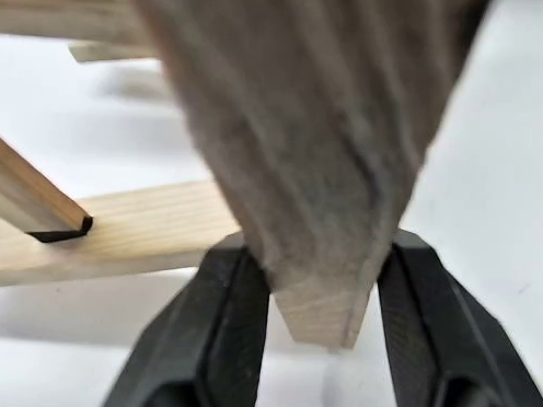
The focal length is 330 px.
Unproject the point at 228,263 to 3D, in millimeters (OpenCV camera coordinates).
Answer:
(-9, 12, 69)

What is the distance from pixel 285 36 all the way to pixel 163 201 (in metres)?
0.097

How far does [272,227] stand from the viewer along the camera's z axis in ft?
0.213

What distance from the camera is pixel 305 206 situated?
6.0 centimetres

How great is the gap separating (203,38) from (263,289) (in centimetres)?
5.3

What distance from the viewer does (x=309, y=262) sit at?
7.3 centimetres

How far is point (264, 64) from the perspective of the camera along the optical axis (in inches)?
1.80

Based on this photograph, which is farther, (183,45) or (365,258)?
(365,258)

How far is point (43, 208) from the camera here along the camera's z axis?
0.118 m

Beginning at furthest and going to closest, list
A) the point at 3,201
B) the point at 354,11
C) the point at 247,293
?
the point at 3,201
the point at 247,293
the point at 354,11

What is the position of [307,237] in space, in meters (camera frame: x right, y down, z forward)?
(0.007, 0.007, 0.067)

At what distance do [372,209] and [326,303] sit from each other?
0.041m

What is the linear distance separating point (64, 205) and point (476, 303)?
12.9cm

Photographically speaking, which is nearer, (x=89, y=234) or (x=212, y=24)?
(x=212, y=24)

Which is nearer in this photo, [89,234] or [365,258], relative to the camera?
[365,258]

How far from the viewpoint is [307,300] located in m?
0.090

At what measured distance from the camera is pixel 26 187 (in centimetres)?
11.1

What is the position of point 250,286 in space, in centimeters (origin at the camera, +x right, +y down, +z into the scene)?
(-0.4, 1.7, 7.0)

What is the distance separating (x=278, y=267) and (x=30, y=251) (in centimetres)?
11.1

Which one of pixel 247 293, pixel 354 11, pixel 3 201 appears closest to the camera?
pixel 354 11

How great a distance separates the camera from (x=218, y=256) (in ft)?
0.233

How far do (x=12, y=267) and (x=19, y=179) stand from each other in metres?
0.045

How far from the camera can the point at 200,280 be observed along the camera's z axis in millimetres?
67
